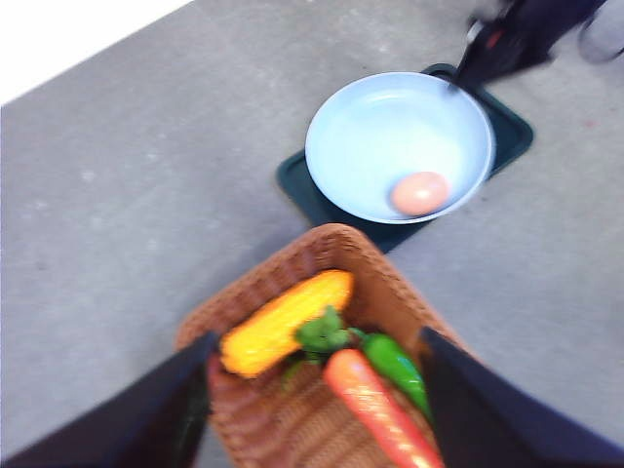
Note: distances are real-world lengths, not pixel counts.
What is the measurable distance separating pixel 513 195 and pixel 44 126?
61.5 cm

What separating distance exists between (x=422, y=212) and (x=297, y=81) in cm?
26.5

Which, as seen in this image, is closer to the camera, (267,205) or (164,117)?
(267,205)

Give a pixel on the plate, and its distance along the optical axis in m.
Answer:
(380,126), 0.545 m

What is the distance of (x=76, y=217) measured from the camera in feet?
1.759

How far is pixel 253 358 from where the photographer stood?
0.379 metres

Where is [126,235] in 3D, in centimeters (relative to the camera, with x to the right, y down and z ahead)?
(-23.1, 0.2, 51.7)

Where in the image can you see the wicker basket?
(292, 263)

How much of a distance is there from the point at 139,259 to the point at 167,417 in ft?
1.469

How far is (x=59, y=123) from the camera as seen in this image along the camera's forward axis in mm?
611

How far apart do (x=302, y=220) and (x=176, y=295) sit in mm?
158

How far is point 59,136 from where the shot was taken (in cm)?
60.0

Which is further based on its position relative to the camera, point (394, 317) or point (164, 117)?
point (164, 117)

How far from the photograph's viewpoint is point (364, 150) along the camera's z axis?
0.531 metres

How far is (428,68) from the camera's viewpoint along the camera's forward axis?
23.09 inches

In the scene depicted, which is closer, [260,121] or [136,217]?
[136,217]

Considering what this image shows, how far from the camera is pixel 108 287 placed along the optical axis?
489 millimetres

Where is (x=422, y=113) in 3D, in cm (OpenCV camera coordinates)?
(12.1, -14.8, 54.7)

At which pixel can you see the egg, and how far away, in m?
(419, 194), 0.471 m

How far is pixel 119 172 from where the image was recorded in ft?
1.841
